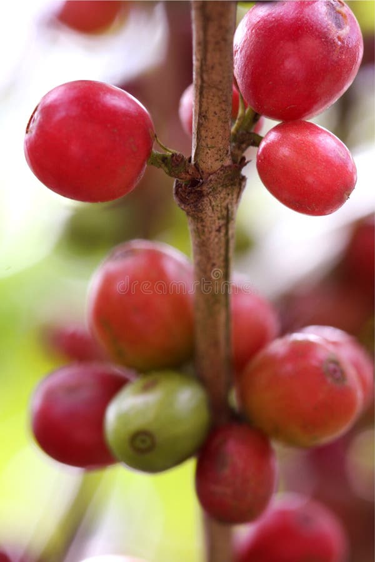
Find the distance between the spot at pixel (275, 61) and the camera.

94 millimeters.

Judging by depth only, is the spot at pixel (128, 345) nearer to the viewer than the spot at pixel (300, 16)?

Nope.

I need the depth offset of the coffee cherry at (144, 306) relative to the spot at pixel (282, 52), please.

29 millimeters.

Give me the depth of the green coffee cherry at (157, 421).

114 millimeters.

